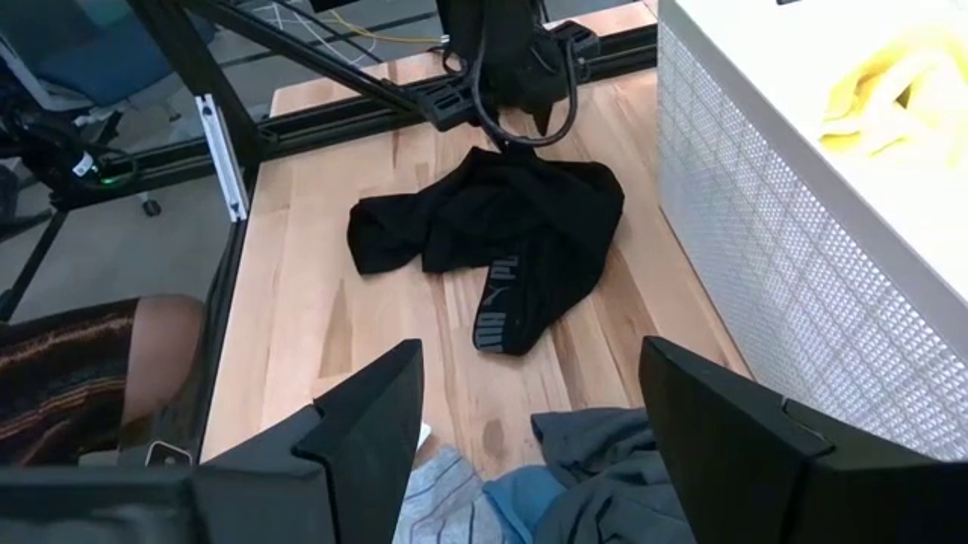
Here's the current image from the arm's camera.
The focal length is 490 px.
The gap between the jaw tips and the black cloth at x=519, y=213 is about 0.367 m.
